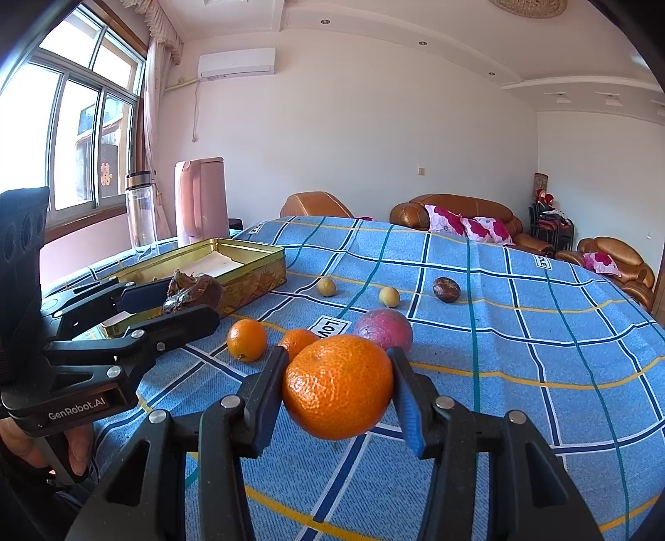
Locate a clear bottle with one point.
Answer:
[141,212]

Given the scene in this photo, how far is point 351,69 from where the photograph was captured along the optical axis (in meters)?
2.037

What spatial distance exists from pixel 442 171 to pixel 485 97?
5.089ft

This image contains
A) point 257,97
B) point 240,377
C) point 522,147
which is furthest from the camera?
point 522,147

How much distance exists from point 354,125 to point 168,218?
2.186m

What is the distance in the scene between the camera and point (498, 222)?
255.0 centimetres

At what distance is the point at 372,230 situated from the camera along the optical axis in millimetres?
496

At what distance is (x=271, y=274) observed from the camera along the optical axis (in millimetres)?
359

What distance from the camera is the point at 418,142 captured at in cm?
254.2

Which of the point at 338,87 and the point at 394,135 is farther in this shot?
the point at 394,135

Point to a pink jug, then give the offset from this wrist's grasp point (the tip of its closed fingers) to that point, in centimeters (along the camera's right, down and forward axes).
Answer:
[202,200], offset (-29.3, -22.5, 35.2)

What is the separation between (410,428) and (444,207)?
297.2 centimetres

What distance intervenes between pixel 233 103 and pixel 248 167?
741 mm

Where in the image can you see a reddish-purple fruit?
(385, 327)

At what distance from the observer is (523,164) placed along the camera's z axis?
2.930 metres

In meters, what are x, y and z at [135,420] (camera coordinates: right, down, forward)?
(-0.154, 0.103, 0.130)

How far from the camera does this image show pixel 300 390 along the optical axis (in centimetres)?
8.6

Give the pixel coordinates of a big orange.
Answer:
(339,387)

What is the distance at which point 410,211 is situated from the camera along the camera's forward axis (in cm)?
252.9

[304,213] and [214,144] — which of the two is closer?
[304,213]

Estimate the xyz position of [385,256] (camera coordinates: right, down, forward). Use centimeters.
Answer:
(8.8, -5.3, 44.5)
